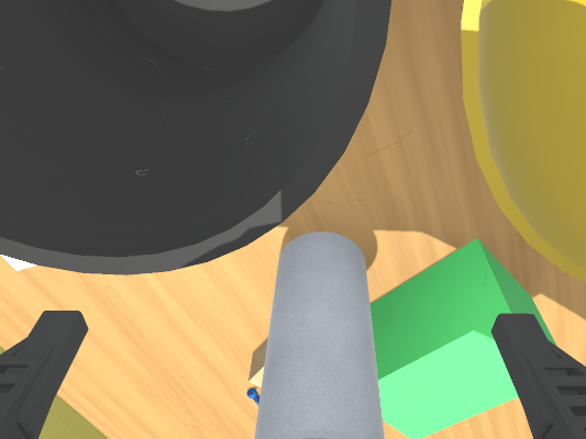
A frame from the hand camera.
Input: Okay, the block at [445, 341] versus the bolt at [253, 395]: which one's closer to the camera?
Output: The nearer one is the block.
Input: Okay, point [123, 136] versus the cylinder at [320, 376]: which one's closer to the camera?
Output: The nearer one is point [123, 136].
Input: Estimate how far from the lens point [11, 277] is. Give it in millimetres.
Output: 181 mm.
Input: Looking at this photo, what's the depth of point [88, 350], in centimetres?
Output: The camera is 20.4 cm from point [88, 350].
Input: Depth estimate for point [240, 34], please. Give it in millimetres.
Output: It's 120 mm away.
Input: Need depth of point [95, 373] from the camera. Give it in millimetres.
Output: About 214 mm from the camera.
